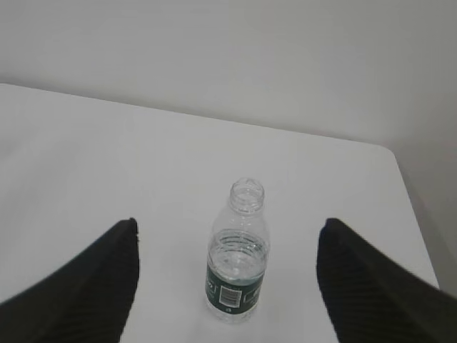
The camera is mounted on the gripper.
Question: please estimate depth for the capless bottle located at 237,261
I need it in m. No need to be exact. Digits only.
Answer: 0.32

Question: How far should the jaws open to grab the capless bottle located at 237,261 (m)? No need to be exact. Digits only.
Answer: 0.06

